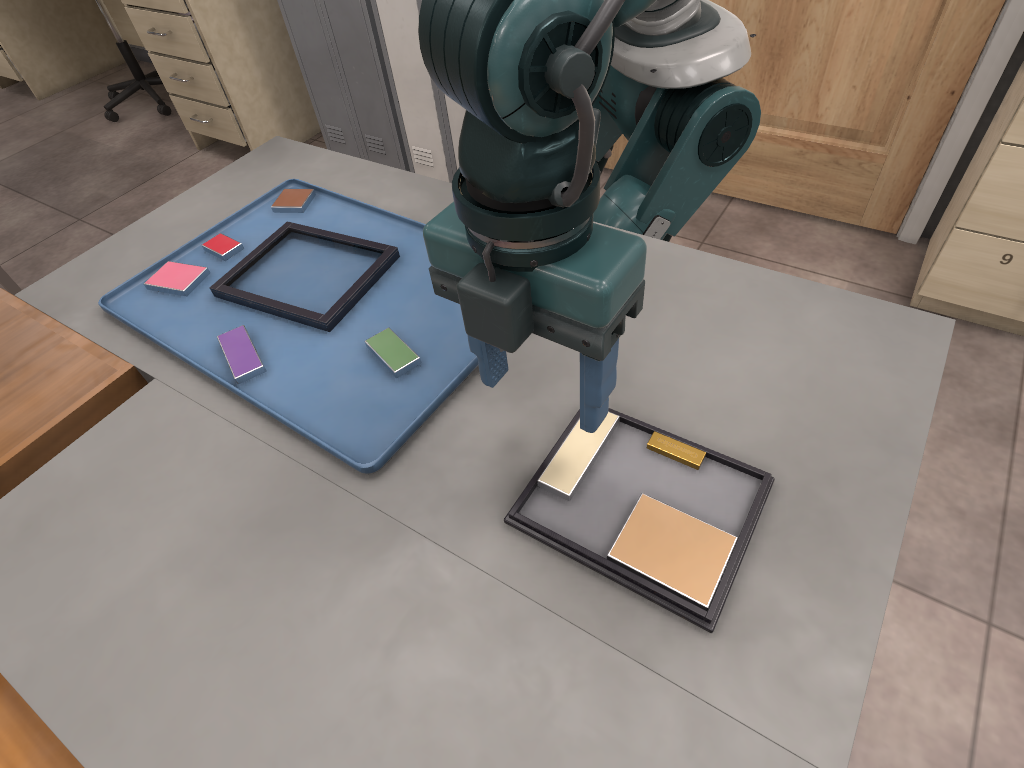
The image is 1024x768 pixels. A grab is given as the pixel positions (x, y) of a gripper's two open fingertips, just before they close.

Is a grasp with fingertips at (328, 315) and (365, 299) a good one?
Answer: No

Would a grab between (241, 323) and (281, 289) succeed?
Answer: Yes

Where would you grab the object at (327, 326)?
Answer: [[257, 327], [287, 294]]

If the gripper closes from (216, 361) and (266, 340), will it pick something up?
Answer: Yes

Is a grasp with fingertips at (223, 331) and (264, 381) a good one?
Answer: Yes

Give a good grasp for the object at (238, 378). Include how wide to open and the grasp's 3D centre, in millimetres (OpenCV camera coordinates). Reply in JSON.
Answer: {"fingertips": [[215, 367], [269, 343]], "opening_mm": 48, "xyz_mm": [-238, -26, 528]}

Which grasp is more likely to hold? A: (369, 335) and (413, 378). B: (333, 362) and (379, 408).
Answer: A

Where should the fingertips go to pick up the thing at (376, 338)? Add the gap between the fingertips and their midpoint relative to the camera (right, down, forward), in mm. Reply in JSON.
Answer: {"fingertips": [[369, 368], [416, 340]], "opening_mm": 48, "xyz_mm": [-102, -25, 512]}

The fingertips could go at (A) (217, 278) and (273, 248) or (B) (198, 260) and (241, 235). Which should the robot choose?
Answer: B

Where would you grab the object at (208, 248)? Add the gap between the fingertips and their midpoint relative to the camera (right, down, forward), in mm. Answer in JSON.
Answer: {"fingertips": [[205, 261], [241, 237]], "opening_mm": 47, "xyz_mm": [-310, -145, 641]}

